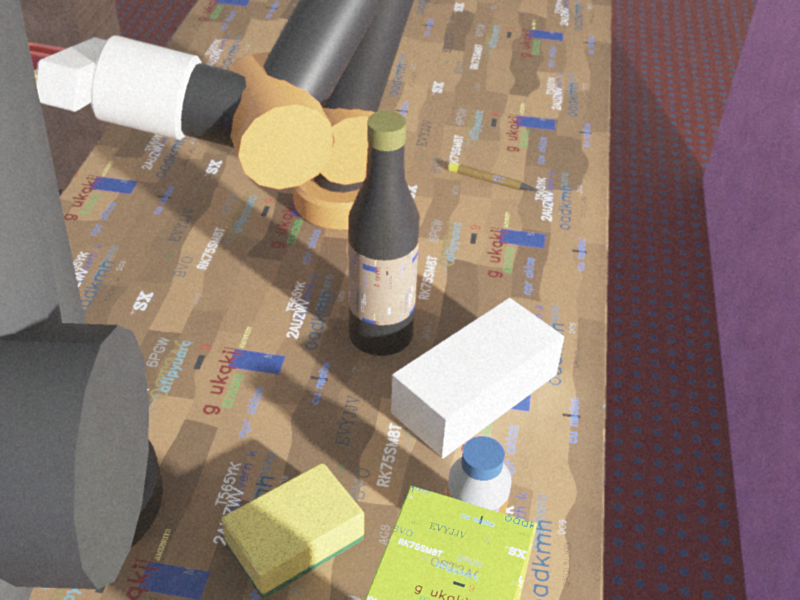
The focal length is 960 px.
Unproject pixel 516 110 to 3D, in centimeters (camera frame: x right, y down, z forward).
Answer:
(14.3, -23.3, 118.5)

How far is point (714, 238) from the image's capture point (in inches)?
83.75

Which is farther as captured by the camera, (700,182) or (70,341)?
(700,182)

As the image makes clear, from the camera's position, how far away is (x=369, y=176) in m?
0.77

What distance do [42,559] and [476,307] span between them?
0.63 meters

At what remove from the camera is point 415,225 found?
0.79m

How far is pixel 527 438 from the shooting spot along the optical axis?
0.81 m

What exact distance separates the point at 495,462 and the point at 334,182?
414 mm

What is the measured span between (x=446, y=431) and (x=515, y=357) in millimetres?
92

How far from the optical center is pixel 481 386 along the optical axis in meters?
0.79

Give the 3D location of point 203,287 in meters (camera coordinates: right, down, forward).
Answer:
(-0.191, -0.012, 0.936)

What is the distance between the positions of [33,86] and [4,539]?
0.29m

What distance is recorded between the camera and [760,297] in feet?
5.55

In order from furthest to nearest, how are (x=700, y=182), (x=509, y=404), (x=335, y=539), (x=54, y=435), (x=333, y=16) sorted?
(x=700, y=182) > (x=509, y=404) > (x=333, y=16) > (x=335, y=539) > (x=54, y=435)

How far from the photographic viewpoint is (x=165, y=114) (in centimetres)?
76.6

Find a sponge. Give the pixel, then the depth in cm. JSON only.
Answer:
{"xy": [293, 529], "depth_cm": 70.1}

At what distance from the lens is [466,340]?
0.82m

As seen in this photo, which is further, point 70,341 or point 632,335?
point 632,335

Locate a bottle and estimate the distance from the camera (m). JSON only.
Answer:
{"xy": [383, 244], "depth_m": 0.786}
